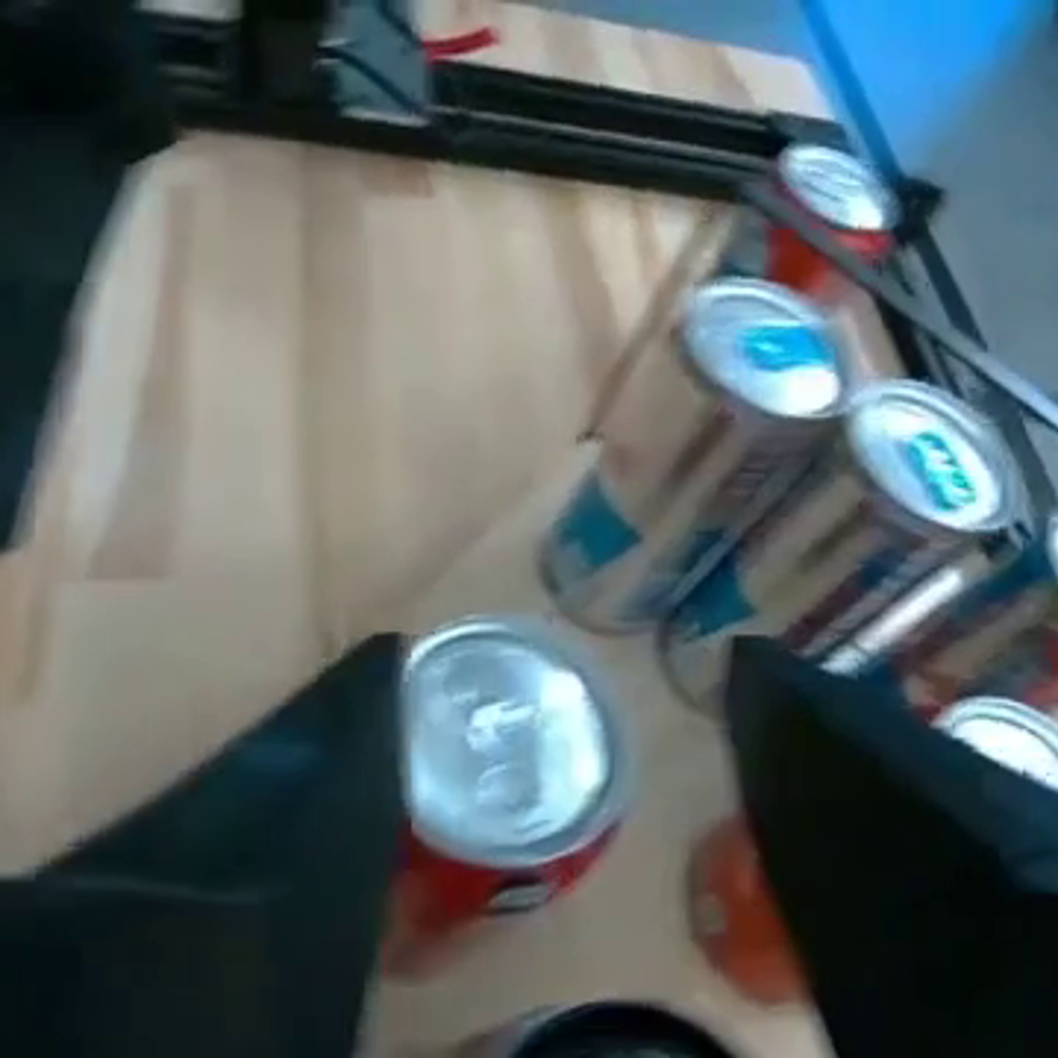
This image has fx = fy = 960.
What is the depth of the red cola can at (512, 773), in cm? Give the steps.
Physical size: about 5.9 cm
Edge pixels: (508, 912), (518, 621)
Apparent size = sqrt((518 - 508)^2 + (912 - 621)^2) = 291 px
Distance from the camera = focal length * physical size / apparent size = 960 * 5.9 / 291 = 19.5 cm
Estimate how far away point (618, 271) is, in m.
0.549
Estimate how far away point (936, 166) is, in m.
2.488
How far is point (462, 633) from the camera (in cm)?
20.5
